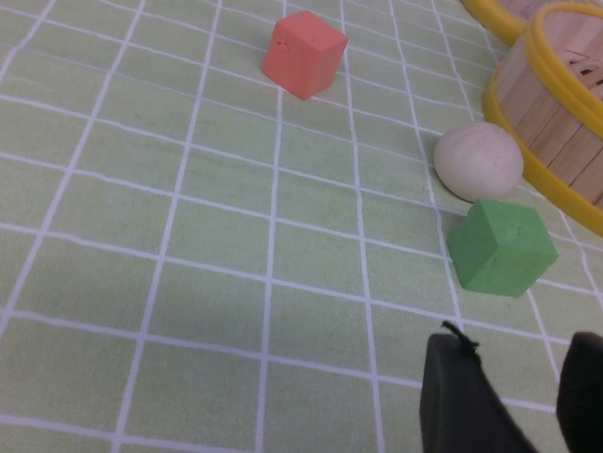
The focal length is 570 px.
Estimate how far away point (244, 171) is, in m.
0.298
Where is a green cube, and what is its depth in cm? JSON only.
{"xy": [503, 252], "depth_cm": 27.6}
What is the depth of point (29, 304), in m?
0.212
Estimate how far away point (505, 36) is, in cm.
51.4
